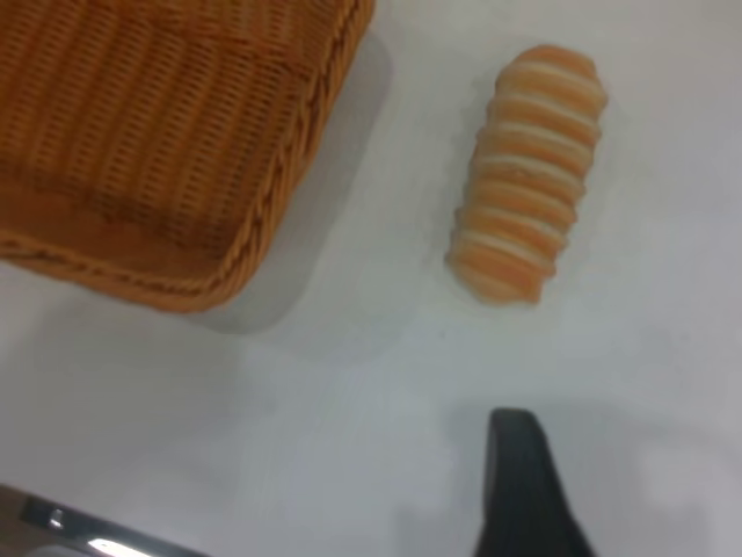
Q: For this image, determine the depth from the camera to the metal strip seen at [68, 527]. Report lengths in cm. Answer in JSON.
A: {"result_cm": 39.1}
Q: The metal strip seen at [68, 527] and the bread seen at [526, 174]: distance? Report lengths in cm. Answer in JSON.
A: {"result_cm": 31.4}
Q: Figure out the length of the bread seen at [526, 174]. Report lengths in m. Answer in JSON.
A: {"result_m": 0.148}
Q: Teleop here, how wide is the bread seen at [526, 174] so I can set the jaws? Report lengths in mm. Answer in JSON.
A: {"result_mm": 62}
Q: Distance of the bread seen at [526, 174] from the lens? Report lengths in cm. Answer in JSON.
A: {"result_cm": 37.1}
